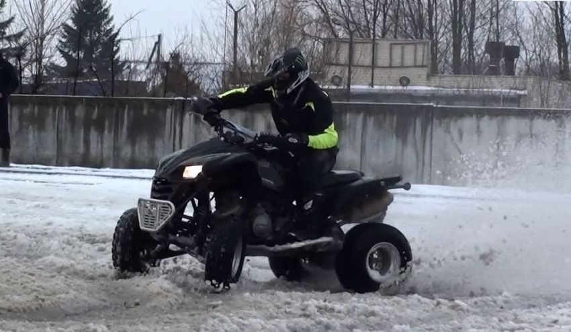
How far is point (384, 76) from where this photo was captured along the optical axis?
44.4m

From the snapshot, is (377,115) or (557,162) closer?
(557,162)

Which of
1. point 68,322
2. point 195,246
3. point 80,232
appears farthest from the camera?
point 80,232

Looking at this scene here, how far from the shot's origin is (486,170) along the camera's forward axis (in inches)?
566

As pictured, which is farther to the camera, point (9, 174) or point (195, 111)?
point (9, 174)

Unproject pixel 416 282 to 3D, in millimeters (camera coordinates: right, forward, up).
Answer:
(1072, 7891, -957)

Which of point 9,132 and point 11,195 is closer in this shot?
point 11,195

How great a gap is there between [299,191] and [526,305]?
1.89m

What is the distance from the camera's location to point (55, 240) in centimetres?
911

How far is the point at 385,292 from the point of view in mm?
7566

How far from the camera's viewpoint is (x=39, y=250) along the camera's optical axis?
871cm

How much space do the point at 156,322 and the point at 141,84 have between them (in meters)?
22.9

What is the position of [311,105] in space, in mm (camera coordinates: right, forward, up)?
(200, 7430, 470)

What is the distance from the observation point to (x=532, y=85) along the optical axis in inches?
1422

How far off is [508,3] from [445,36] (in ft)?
13.0

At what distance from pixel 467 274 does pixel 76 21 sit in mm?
32408

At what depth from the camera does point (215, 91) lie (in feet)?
86.4

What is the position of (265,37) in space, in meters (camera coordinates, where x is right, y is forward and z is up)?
(-0.63, 30.38, 4.04)

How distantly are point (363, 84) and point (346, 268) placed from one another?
34989 mm

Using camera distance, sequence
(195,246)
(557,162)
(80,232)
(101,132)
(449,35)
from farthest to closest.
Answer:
1. (449,35)
2. (101,132)
3. (557,162)
4. (80,232)
5. (195,246)

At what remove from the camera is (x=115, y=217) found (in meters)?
11.2

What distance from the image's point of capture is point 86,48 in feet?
109

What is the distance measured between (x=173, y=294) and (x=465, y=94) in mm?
28026
